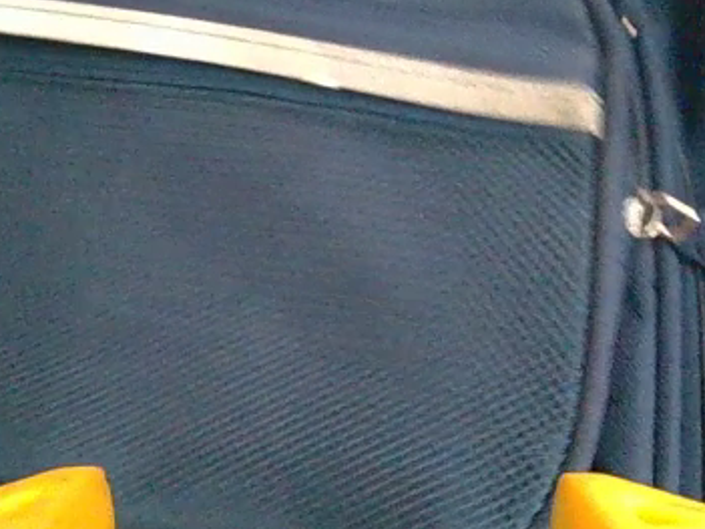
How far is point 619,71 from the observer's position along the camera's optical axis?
0.563 feet

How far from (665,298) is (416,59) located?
7.2 cm

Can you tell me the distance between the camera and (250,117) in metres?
0.174

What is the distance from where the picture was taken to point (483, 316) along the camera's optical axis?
157mm

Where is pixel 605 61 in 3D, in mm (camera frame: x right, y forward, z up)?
(55, 172, 44)

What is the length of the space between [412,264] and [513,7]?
0.064 meters

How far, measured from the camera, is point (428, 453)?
0.149 meters

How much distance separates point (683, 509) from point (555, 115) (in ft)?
0.332

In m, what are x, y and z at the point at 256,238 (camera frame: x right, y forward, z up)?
(-0.020, 0.166, 0.006)

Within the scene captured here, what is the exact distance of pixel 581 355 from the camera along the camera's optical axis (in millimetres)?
154

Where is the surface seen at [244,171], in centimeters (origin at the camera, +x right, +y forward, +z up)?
(-2.3, 17.1, 2.0)

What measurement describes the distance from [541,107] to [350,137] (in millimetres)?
41

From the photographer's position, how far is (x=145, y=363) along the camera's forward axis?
6.31 inches

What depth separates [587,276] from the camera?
15.8cm

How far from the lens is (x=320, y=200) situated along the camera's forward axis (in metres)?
0.167

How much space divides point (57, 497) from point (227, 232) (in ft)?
0.300

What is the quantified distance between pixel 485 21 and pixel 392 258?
58 mm

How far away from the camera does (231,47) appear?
177 mm
